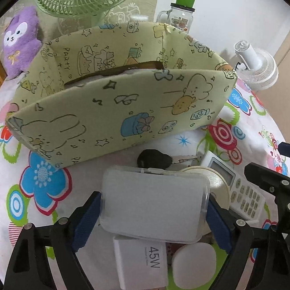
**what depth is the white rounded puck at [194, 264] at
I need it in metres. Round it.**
0.08 metres

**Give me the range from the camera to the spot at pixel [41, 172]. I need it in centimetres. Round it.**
13 centimetres

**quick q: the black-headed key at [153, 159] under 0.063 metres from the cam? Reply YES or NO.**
NO

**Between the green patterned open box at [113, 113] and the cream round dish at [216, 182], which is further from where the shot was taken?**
the cream round dish

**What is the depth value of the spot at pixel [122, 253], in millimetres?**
87 millimetres

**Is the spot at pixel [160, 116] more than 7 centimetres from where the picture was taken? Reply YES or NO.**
YES

